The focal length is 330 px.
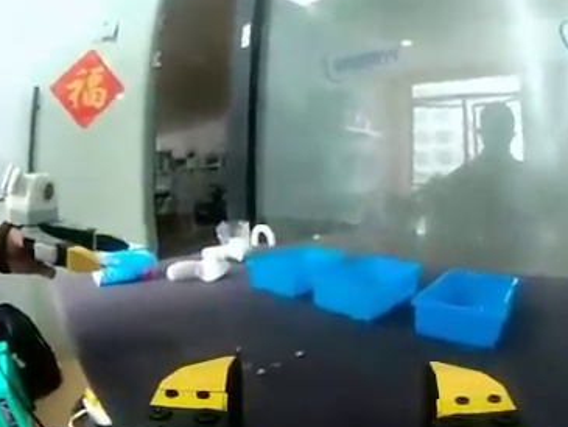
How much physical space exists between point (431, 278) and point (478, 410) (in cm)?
61.4

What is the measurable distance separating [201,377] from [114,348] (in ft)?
1.205

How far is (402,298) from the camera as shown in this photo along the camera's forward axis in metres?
0.490

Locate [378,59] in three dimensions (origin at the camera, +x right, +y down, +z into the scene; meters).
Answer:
(0.233, -0.397, 0.758)

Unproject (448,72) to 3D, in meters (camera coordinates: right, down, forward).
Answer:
(0.365, -0.326, 0.633)

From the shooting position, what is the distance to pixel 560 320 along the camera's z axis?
328 mm

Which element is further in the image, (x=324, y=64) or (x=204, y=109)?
(x=204, y=109)

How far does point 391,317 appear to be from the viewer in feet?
1.454

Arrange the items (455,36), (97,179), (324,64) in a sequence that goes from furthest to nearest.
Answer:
(97,179) > (324,64) > (455,36)

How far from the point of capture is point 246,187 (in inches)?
43.46

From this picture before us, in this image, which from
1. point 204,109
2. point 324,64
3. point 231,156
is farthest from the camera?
point 204,109

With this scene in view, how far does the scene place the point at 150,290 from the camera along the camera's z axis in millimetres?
590

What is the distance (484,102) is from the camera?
58.6cm

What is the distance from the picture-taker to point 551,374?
22.5 cm

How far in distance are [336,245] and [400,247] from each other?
200 millimetres

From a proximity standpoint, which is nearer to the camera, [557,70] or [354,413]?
[354,413]

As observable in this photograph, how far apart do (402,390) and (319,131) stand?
77.0 centimetres

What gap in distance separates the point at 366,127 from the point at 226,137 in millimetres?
542

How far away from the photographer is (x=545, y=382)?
218 mm

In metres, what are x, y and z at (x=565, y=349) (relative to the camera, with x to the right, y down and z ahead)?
(0.323, 0.168, 0.258)

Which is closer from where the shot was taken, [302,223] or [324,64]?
[324,64]

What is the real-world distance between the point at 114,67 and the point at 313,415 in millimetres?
1936

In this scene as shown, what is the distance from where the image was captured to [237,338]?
406 millimetres
